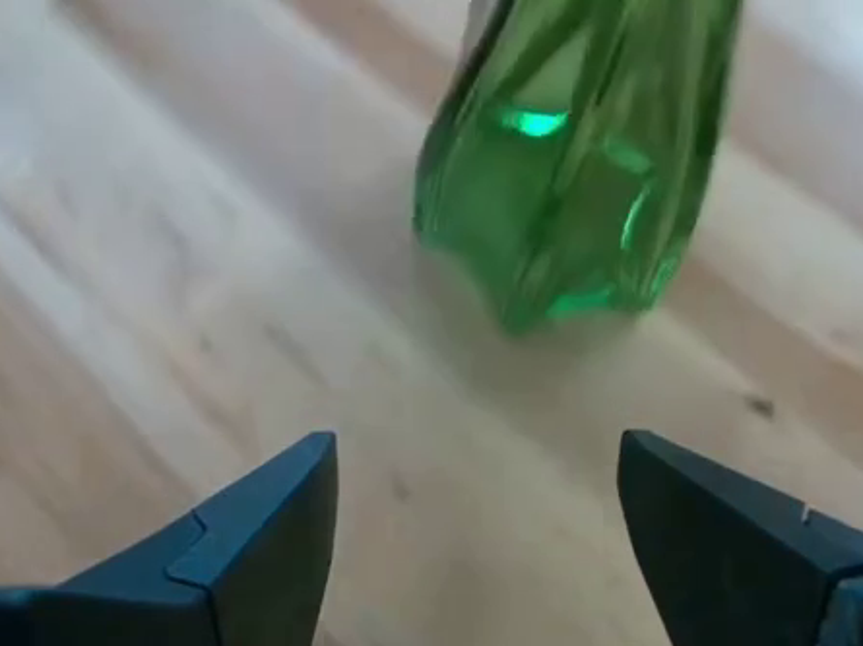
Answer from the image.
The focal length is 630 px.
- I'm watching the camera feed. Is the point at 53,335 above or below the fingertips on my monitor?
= above
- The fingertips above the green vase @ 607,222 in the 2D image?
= no
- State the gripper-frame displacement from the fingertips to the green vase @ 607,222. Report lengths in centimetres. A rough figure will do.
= right by 2, then up by 4, then forward by 3
